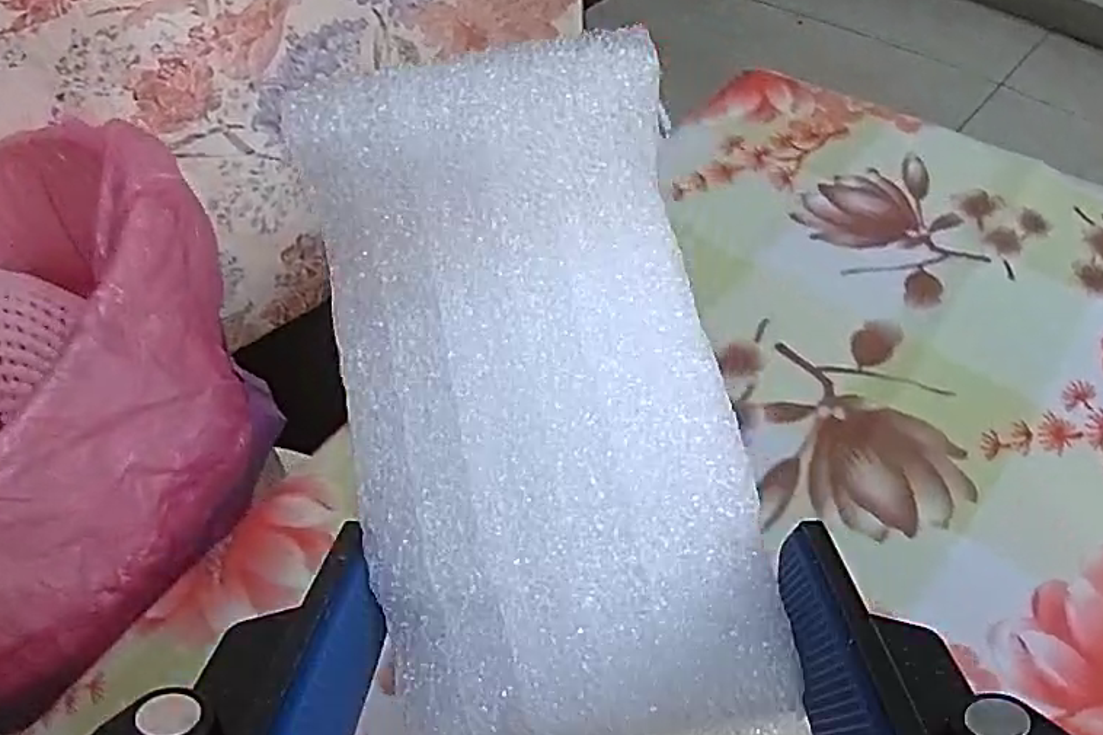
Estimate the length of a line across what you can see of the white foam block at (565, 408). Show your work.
Real span ≈ 5.0 cm
Edge pixels: (356, 451), (721, 377)
Apparent span = √((721 − 356)² + (451 − 377)²) = 372 px
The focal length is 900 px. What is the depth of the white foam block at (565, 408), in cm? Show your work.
Distance = focal length × real span / apparent span = 900 × 5.0 / 372 = 12.1 cm
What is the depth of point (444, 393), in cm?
11.7
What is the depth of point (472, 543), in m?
0.110
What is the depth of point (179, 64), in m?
0.420
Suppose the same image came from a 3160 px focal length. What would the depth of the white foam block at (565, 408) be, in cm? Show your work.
Distance = focal length × real span / apparent span = 3160 × 5.0 / 372 = 42.5 cm
